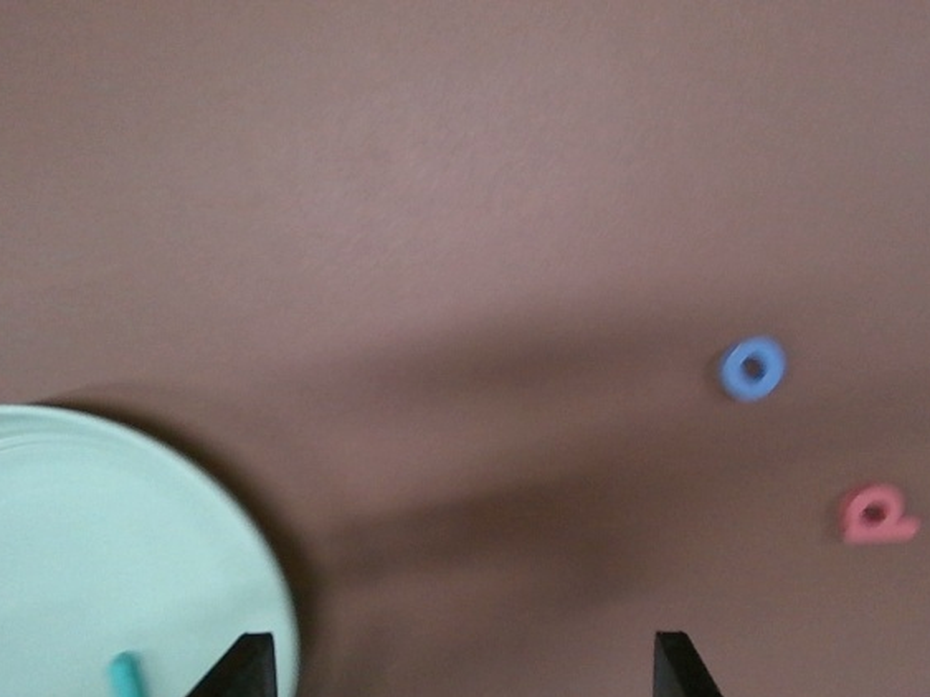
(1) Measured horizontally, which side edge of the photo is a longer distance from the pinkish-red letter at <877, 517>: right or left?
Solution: Left.
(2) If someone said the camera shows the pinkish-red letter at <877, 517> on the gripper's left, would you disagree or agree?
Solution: Disagree.
